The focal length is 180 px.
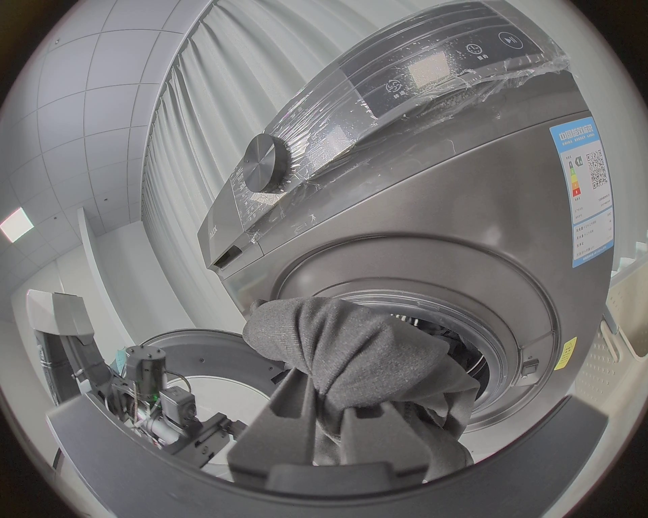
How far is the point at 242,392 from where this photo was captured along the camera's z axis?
0.866 feet

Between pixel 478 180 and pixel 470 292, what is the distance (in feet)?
0.33

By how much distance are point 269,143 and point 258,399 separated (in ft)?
1.35

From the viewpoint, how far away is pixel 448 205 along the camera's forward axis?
108 mm

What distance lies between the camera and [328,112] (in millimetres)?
118

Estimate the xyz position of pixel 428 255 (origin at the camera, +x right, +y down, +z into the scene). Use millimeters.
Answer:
(89, -2, 137)

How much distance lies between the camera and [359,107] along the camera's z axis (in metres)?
0.10

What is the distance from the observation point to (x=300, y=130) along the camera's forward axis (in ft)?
0.45

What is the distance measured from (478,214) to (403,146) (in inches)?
2.88

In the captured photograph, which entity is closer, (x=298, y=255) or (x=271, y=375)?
(x=298, y=255)

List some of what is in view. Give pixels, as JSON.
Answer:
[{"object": "grey garment", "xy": [365, 356]}]

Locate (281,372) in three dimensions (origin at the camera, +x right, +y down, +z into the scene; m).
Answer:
(-0.084, 0.222, 0.301)

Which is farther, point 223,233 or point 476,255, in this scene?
point 223,233

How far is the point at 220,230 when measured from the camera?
10.39 inches

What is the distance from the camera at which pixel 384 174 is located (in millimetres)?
120

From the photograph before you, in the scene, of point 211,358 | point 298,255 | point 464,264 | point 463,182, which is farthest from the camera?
point 211,358

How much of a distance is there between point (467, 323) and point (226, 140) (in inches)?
48.72

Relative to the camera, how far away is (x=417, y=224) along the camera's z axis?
0.413 ft
